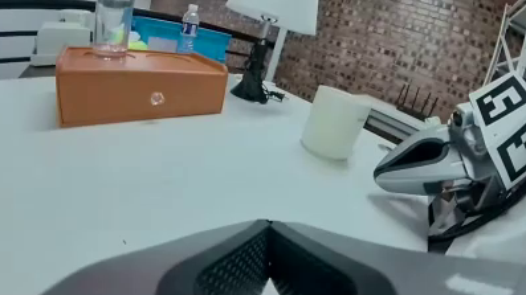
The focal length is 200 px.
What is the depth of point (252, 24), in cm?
286.3
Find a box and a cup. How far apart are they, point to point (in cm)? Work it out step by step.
Box: at (142, 85), depth ≈ 23.3 cm
Cup: at (337, 121), depth ≈ 27.6 cm
Gap in the image plane ≈ 26.7 cm
Depth gap = 27.6 - 23.3 = 4.3 cm
Total distance = √(gap in the image plane² + depth gap²) = √(26.7² + 4.3²) = 27.0 cm
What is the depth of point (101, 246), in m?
0.093
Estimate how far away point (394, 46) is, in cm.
174.6
